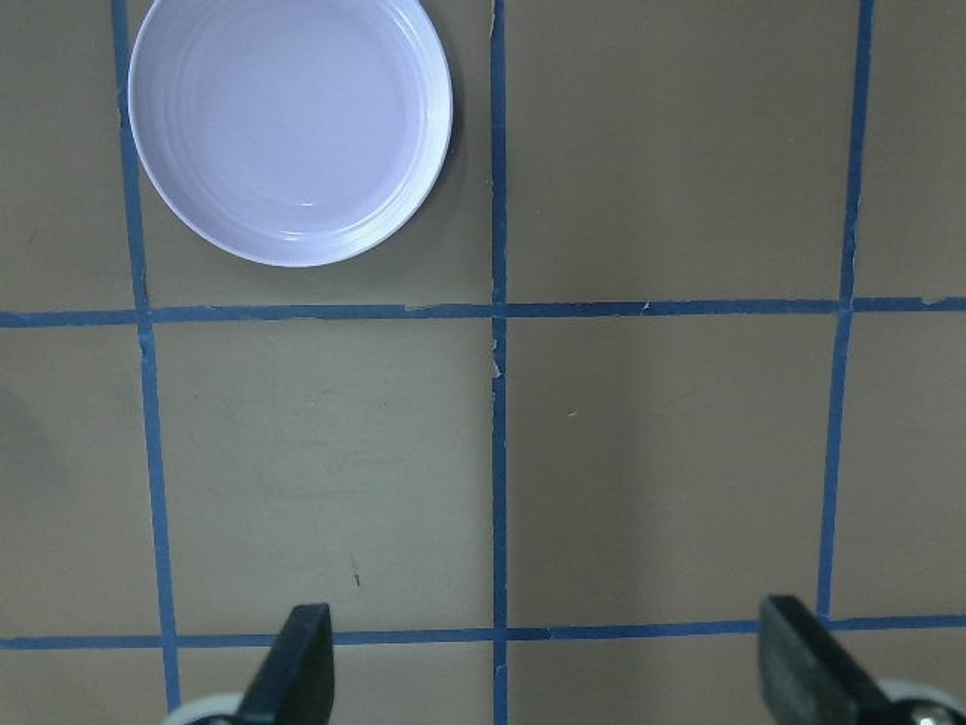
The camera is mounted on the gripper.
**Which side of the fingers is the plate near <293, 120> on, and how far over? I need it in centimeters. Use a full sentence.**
Taken left-right from the claw, the plate near <293, 120> is located 14.2 centimeters to the left.

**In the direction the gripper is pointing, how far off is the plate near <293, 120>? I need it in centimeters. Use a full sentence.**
Only counting the approach direction, the plate near <293, 120> is forward of the fingertip plane by 32.0 centimeters.

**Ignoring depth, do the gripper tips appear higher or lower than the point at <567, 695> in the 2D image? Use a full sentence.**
In the 2D image, the gripper tips appear higher than the point at <567, 695>.

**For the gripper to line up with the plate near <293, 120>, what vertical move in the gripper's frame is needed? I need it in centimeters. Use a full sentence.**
The TCP, moving up or down in the tool frame to center on the plate near <293, 120>, needs to go 18.3 centimeters up.

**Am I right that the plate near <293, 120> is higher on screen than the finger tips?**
Yes.

